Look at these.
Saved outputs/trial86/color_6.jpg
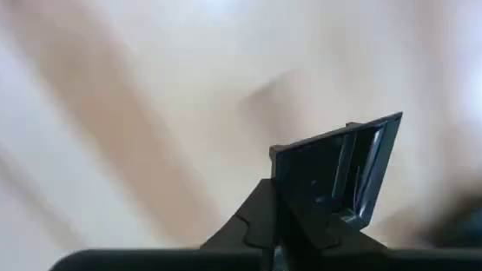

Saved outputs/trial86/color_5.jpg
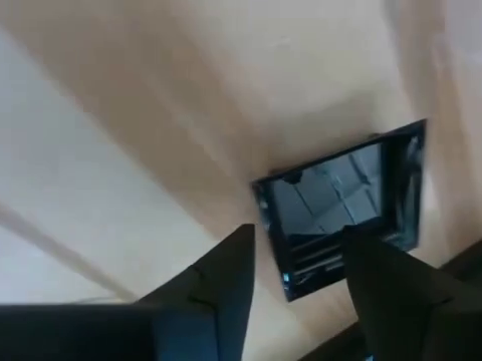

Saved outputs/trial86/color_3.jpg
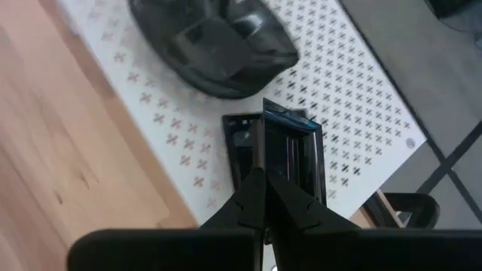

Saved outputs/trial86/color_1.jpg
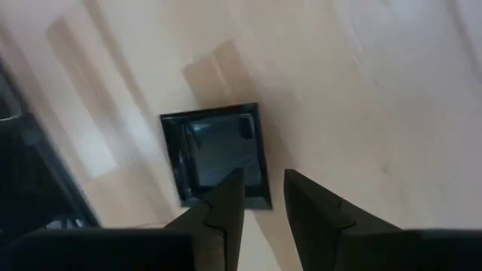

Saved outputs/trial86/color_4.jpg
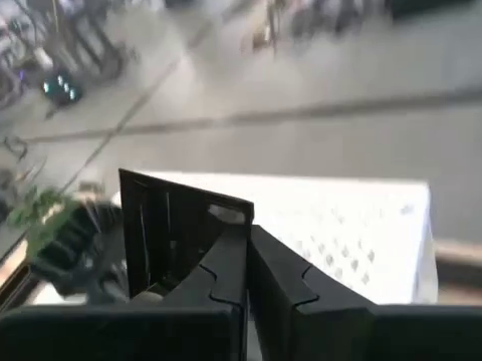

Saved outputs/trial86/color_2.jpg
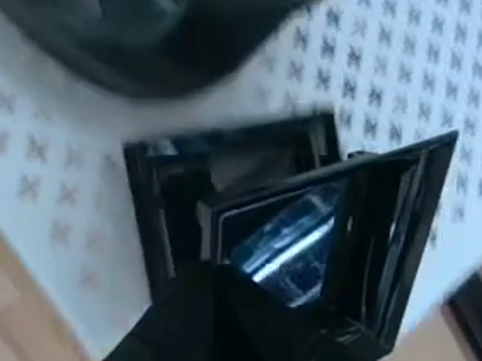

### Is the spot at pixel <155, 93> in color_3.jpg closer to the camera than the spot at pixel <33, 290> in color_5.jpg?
no

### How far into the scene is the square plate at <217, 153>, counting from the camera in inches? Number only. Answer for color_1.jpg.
6

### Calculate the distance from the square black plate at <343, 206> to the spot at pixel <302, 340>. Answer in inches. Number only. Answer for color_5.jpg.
4

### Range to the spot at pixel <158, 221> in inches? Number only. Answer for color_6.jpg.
7

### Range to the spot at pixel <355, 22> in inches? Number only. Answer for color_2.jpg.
8

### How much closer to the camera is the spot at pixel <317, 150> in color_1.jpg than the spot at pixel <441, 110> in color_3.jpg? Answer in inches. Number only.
61

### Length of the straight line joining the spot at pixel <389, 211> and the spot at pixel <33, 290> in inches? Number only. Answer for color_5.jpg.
6

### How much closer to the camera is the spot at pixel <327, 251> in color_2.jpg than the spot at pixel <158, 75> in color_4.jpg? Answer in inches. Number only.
144

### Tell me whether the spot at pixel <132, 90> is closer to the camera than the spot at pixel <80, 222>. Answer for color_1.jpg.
yes

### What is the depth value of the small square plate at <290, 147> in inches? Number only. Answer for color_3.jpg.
6

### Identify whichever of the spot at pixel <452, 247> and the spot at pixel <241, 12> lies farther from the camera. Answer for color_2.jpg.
spot at pixel <452, 247>

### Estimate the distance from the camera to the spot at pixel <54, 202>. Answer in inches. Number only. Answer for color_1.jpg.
9

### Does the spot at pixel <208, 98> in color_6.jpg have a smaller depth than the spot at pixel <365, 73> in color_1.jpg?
no

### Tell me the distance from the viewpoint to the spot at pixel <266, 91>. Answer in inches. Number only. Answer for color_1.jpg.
6

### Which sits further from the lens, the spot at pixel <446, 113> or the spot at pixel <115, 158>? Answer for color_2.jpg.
spot at pixel <446, 113>

